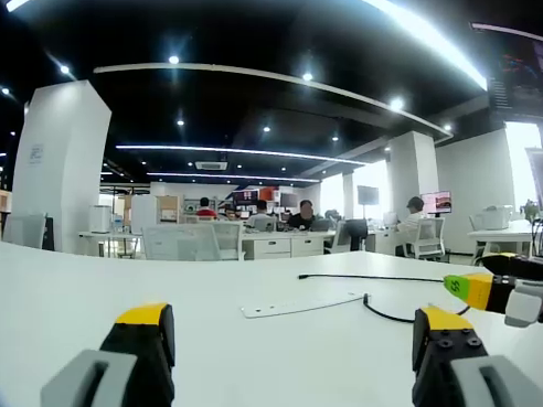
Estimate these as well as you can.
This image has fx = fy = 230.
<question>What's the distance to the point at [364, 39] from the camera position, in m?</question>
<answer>1.997 meters</answer>
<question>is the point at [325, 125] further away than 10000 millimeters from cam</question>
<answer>no</answer>
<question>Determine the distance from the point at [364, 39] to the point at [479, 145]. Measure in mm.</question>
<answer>3929 millimeters</answer>
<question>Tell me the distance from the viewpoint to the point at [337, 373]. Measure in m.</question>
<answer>0.222 meters</answer>
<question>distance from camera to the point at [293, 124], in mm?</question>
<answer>4426 millimeters</answer>
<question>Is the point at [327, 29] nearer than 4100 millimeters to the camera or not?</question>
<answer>yes</answer>
